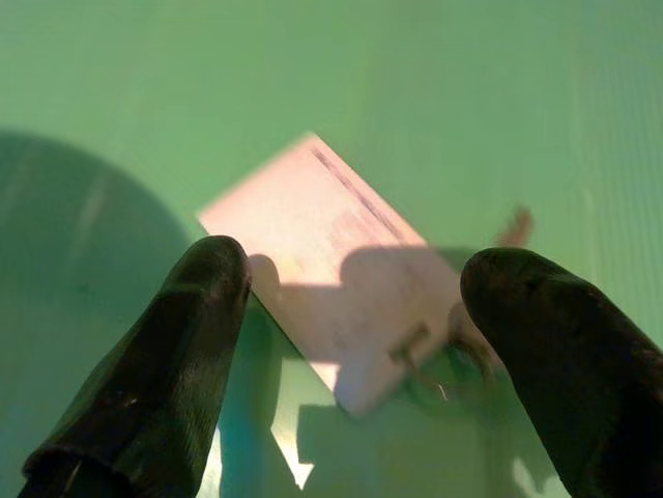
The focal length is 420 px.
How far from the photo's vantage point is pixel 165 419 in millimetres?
59

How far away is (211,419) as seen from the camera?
76 mm

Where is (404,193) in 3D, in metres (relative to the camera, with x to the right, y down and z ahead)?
(0.024, -0.017, 0.138)

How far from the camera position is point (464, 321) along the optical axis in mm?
115

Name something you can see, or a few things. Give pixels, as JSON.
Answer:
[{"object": "metal key ring", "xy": [445, 369]}]

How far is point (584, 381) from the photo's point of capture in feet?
0.21

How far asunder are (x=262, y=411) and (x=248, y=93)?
111mm

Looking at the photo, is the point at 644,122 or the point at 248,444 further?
the point at 644,122

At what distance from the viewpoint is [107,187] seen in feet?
0.47

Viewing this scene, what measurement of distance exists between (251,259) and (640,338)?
95 millimetres

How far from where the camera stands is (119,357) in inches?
2.44

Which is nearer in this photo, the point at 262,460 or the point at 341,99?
the point at 262,460

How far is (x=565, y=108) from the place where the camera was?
0.15m

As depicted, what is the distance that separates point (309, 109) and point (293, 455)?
113 mm

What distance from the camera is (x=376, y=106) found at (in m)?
0.15

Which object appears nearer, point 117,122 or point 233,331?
point 233,331

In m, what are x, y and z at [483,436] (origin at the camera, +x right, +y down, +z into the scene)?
(0.037, 0.047, 0.104)

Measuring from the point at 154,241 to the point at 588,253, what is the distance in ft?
0.45
